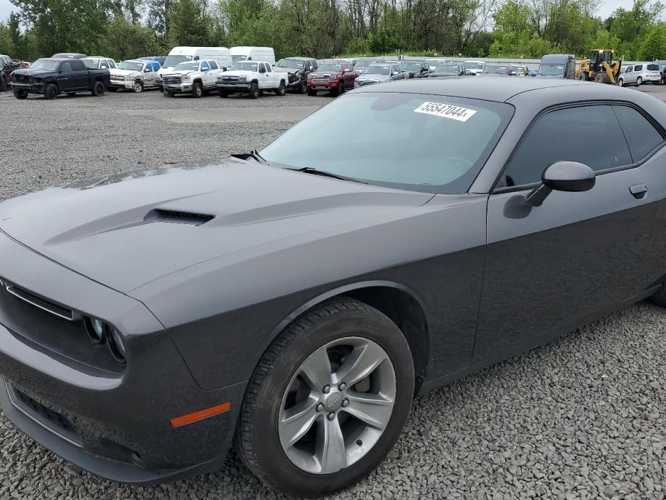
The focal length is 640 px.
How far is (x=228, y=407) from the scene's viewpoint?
2.12m

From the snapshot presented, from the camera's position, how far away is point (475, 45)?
7504 cm

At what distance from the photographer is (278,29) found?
226 feet

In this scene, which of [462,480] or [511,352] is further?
[511,352]

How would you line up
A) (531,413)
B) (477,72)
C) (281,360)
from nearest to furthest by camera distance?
(281,360)
(531,413)
(477,72)

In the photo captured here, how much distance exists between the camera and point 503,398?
3179mm

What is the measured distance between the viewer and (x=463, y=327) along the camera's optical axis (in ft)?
9.01

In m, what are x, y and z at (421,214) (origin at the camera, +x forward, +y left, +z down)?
(2.61, -0.36, -0.14)

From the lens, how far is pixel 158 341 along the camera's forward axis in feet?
6.33

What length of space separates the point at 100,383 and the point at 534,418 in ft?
6.53

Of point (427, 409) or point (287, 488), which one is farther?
point (427, 409)

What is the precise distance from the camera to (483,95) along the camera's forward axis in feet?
10.8

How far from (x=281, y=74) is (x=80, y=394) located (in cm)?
2977

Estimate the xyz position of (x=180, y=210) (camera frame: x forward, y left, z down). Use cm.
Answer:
(256, 60, -16)

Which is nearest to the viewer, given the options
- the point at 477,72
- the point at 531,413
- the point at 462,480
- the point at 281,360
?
the point at 281,360

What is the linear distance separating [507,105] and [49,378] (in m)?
2.35

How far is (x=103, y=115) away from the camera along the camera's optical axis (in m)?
18.8

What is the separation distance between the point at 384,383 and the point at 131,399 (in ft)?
3.20

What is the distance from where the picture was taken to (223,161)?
3630 mm

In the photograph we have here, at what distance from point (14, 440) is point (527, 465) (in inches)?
86.9

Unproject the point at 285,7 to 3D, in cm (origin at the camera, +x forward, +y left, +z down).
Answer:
(7206, 524, -2693)

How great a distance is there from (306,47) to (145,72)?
42134 millimetres

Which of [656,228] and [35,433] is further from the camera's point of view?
[656,228]
